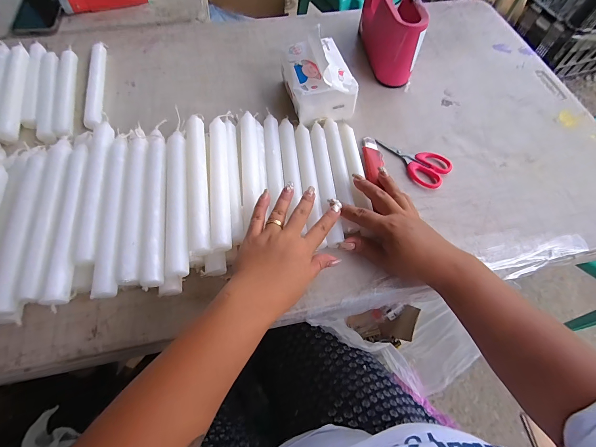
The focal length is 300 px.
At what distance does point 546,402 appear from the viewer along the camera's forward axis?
0.287 meters

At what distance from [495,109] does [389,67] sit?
196mm

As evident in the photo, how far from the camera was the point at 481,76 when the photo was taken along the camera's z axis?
540mm

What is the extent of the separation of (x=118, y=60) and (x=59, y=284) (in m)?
0.424

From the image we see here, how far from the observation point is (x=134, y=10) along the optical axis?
0.601 m

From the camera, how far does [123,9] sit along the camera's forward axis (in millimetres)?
600

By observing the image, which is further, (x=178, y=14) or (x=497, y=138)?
(x=178, y=14)

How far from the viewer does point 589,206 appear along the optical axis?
416 mm

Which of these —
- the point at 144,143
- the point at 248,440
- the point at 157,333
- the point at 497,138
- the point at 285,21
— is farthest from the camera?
the point at 285,21

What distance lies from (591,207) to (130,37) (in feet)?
2.658

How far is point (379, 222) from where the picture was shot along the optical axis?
33.9cm

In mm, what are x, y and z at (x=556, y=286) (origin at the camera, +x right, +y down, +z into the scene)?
(999, 244, 1148)

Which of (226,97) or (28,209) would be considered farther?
(226,97)

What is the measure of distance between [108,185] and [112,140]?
76 mm

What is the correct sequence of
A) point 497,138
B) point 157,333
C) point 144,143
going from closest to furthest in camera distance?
point 157,333, point 144,143, point 497,138

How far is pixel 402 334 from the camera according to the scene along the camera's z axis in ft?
2.011

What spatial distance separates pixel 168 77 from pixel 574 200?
0.657 meters

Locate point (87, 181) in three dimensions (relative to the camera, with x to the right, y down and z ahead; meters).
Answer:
(-0.243, -0.049, 0.344)

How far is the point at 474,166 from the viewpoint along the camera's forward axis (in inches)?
17.62

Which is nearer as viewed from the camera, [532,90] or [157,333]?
[157,333]

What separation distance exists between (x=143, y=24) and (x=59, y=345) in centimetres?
59.1

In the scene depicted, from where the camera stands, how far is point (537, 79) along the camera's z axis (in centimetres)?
53.6

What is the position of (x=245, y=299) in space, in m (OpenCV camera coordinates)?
(-0.047, 0.068, 0.267)
